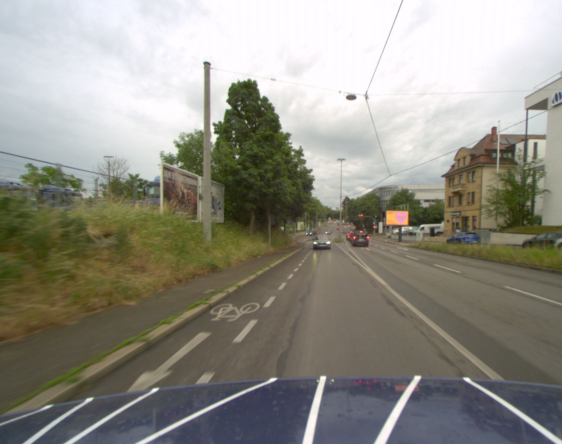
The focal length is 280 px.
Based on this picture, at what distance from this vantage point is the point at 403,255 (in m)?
20.1

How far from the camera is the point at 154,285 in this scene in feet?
24.2

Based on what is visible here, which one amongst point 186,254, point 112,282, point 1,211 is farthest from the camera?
point 186,254

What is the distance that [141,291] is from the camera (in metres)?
7.19

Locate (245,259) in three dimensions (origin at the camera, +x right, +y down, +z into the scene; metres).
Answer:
(-1.74, 2.03, 15.26)

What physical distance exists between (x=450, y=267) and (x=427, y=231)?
4787cm

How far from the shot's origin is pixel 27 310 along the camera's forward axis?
17.0 ft

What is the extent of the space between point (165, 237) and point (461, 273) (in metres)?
12.0

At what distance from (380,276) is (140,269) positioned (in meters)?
7.89

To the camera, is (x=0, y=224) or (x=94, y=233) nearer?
(x=0, y=224)

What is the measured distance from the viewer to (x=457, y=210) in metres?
42.4

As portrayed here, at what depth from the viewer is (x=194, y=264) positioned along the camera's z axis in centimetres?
1070

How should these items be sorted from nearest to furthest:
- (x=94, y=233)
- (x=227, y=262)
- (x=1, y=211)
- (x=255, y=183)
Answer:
(x=1, y=211)
(x=94, y=233)
(x=227, y=262)
(x=255, y=183)

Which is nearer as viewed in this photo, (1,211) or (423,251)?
(1,211)

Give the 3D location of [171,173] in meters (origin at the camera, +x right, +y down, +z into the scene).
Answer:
(-5.28, -2.40, 15.19)

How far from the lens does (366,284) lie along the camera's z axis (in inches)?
347

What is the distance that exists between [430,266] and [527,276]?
4.18 meters

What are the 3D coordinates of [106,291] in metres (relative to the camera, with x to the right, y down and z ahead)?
(-3.61, 1.49, 6.51)

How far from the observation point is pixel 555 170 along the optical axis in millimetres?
23772

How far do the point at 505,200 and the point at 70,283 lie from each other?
115ft

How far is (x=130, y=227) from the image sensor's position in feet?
36.6

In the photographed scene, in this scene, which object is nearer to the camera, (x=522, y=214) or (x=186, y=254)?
(x=186, y=254)

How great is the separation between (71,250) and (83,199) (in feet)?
13.1
